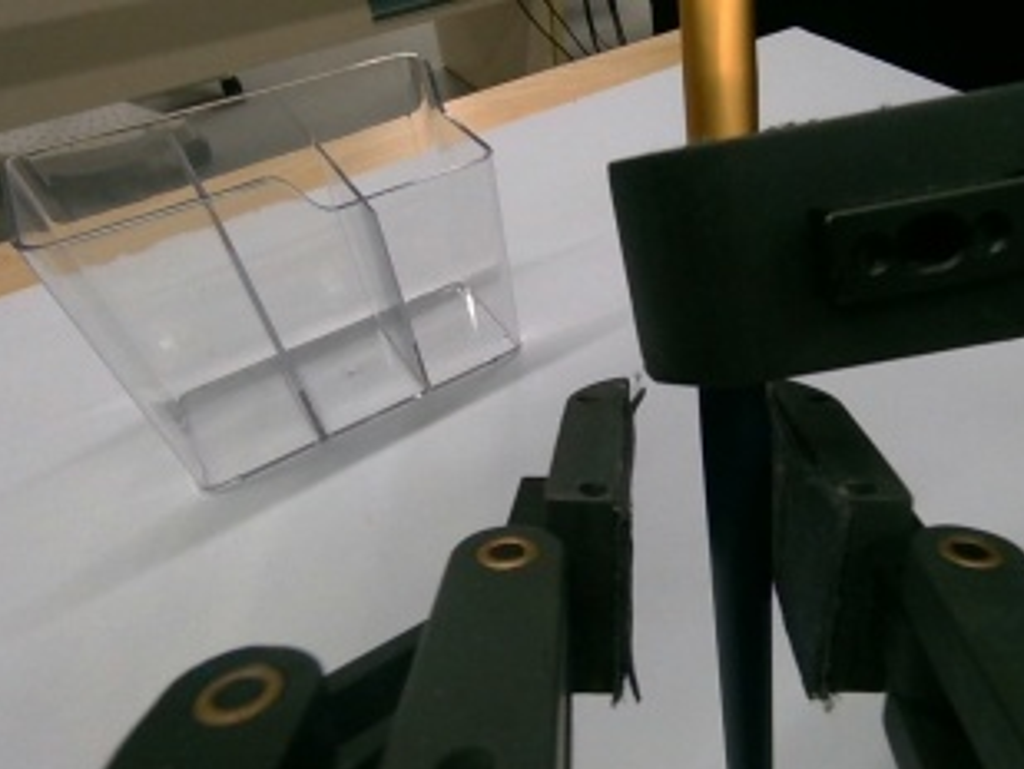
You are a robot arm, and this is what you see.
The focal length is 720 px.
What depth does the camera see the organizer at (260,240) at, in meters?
0.202 meters
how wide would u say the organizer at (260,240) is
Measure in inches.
4.8 inches
